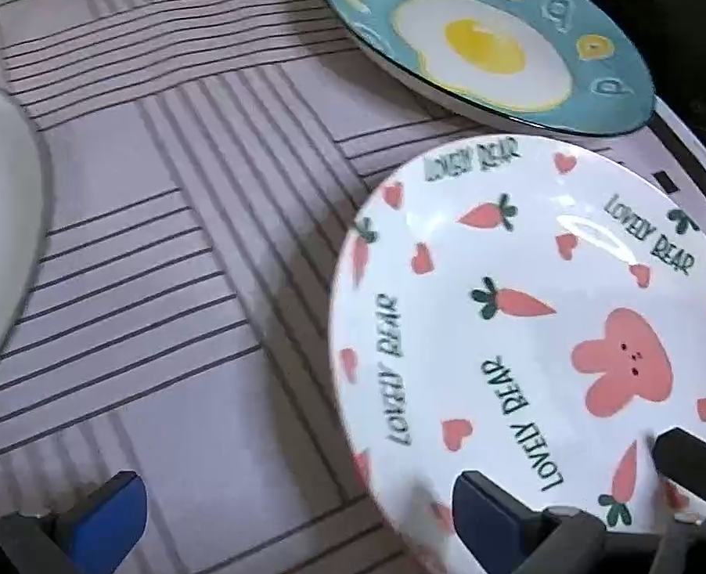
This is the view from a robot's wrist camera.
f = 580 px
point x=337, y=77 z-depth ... 28.3 centimeters
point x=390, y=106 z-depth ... 27.9 centimeters
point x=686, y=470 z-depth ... 18.6 centimeters
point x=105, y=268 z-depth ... 20.5 centimeters
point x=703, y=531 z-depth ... 8.0 centimeters
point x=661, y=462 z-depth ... 19.8 centimeters
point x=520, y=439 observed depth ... 20.4 centimeters
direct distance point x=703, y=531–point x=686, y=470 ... 12.8 centimeters
